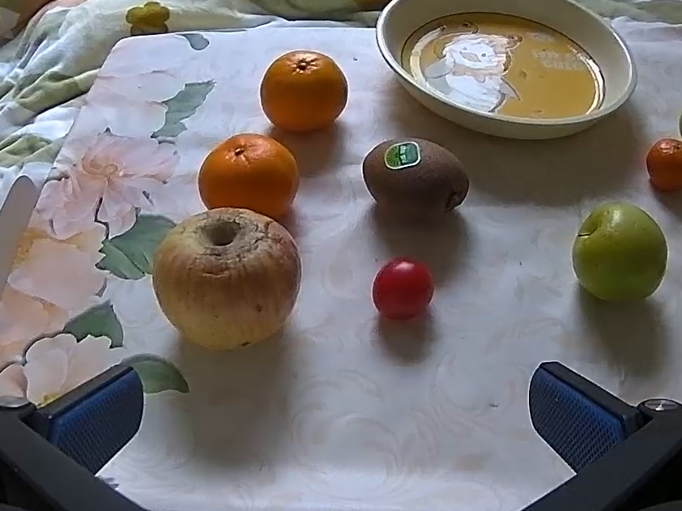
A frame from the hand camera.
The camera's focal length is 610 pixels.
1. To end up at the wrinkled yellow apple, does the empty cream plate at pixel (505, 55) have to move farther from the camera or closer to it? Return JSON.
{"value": "closer"}
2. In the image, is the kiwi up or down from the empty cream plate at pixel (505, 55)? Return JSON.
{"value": "down"}
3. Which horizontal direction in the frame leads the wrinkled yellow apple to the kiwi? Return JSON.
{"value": "right"}
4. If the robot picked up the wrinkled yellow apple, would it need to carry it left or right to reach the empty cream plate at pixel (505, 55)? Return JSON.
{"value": "right"}
